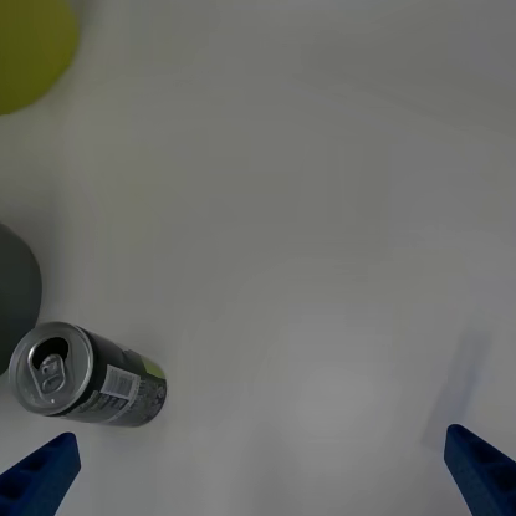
[request] Does the can surpass 10 centimetres in width?
[reply] No
[request] Estimate the distance between the camera and the can. I need it in cm. Roughly is fine. Write numbers in words.
[reply] Twenty-seven centimetres
